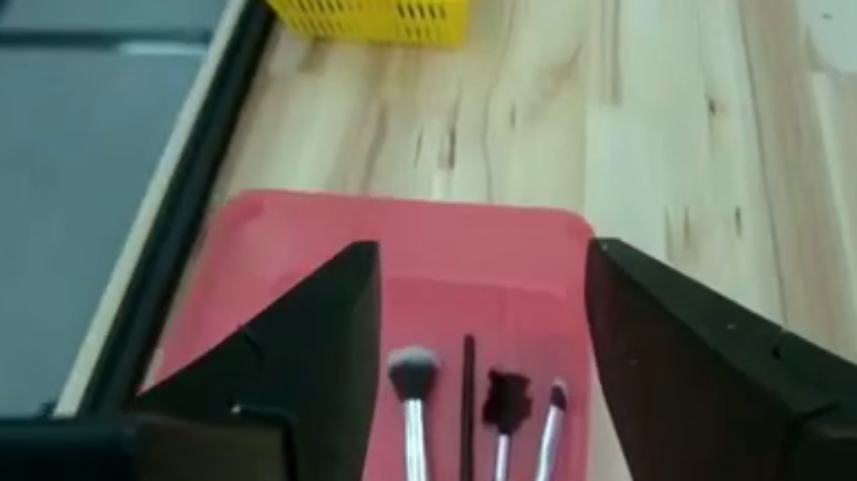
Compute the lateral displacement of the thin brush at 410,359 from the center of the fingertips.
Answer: left by 0.019 m
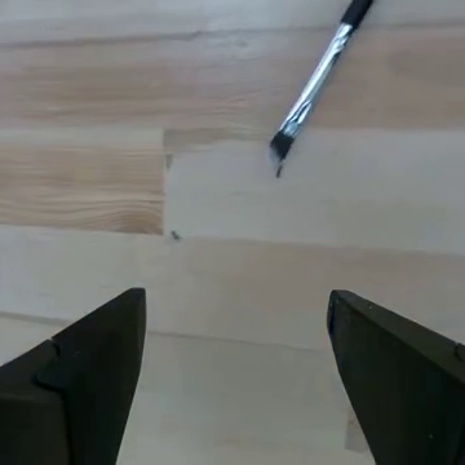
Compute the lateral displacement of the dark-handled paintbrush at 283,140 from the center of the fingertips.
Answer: right by 0.021 m
